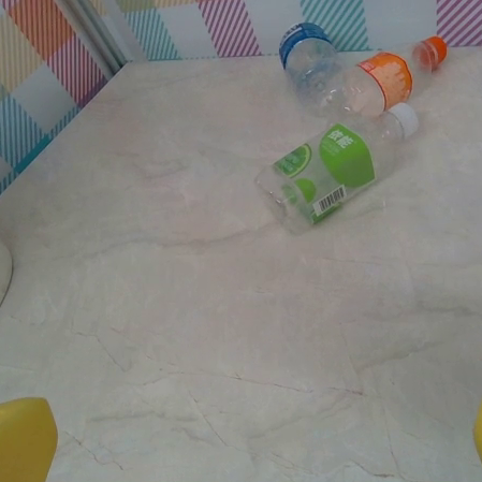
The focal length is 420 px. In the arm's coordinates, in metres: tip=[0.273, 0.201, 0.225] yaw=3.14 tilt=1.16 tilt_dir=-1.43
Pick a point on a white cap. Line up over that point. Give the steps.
White cap: at (406, 115)
Spot straight below the gripper: below the picture
Gap right in the picture ≈ 0.091 m
Gap up in the picture ≈ 0.318 m
Picture right, in the arm's axes = (cos(yaw), sin(yaw)) = (cos(3.14), sin(3.14)) = (-1.000, 0.002)
Picture up, in the arm's axes = (-sin(yaw), cos(yaw)) = (-0.002, -1.000)
Move = gap right × picture right + gap up × picture up = 0.091 × (-1.000, 0.002) + 0.318 × (-0.002, -1.000) = (-0.092, -0.318) m
Goal = tip + move = (0.273, 0.201) + (-0.092, -0.318) = (0.181, -0.117) m
Length of the move = √((-0.092)² + (-0.318)²) = 0.331 m
Lined up before the move (within 0.02 m)? 0.331 ≥ 0.02, so no
